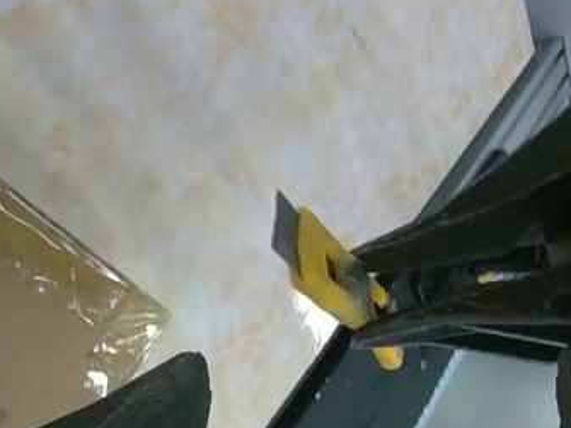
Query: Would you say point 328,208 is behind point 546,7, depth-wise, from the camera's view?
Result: No.
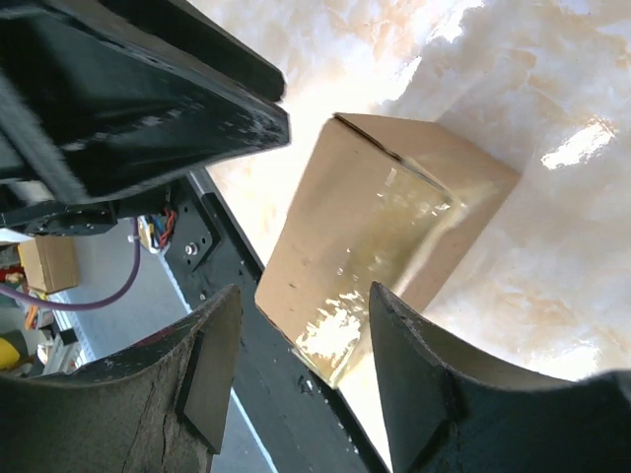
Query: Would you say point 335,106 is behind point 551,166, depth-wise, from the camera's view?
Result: Yes.
